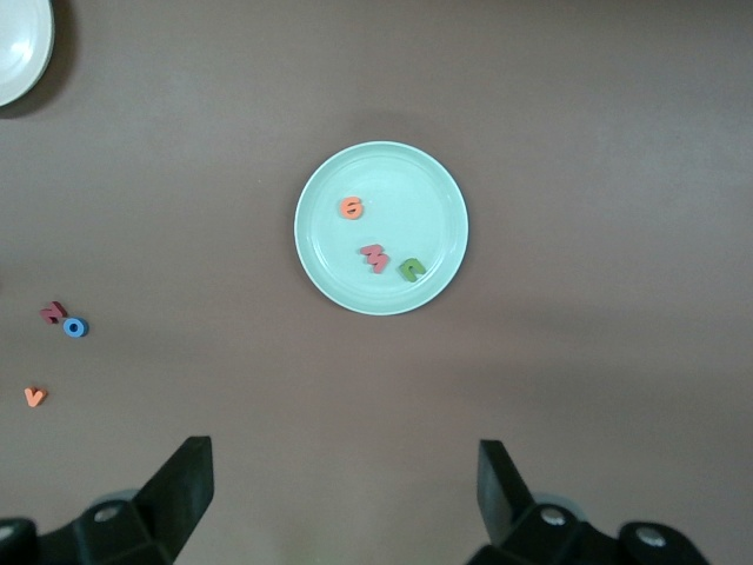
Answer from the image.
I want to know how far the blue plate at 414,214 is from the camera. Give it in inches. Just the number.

21.1

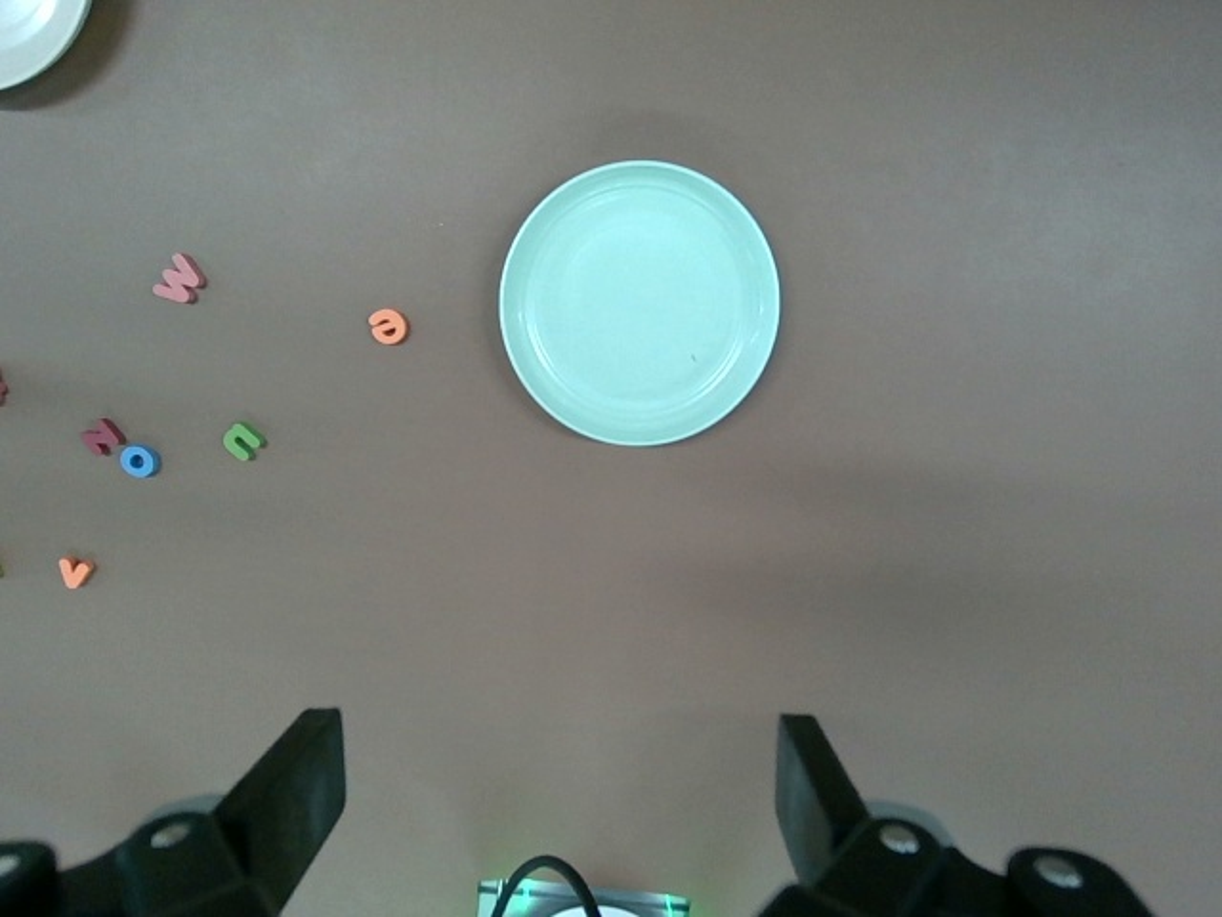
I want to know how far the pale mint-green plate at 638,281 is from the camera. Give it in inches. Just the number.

21.1

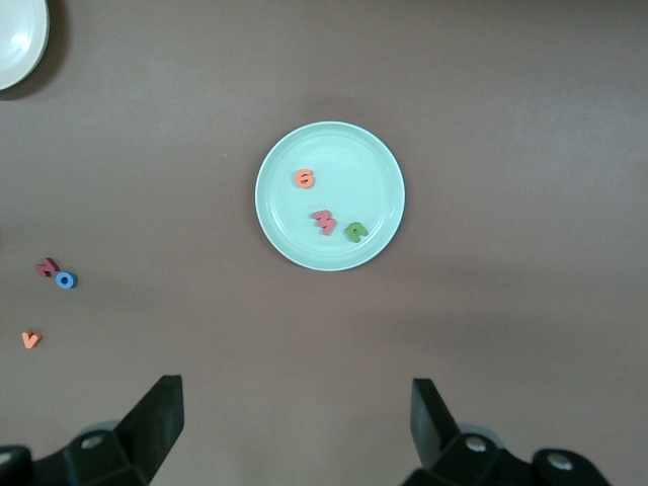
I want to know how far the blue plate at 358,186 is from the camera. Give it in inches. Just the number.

21.1

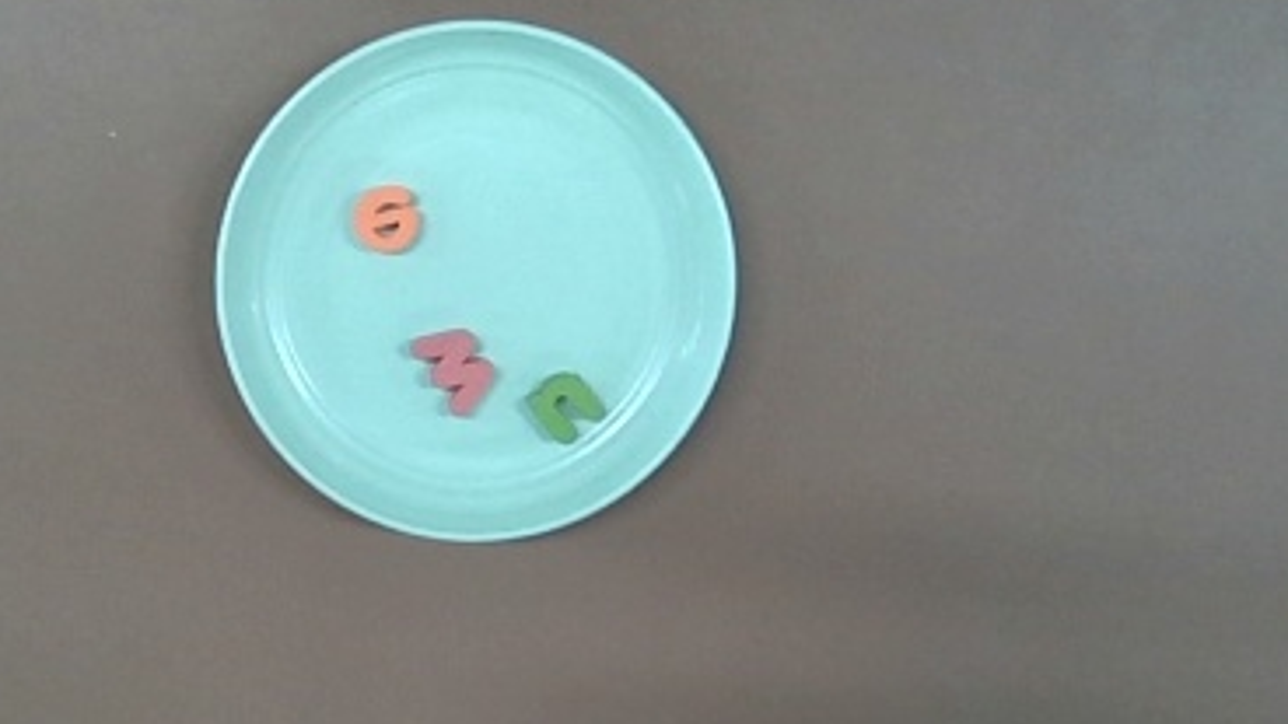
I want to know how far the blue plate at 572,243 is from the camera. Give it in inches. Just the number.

20.9

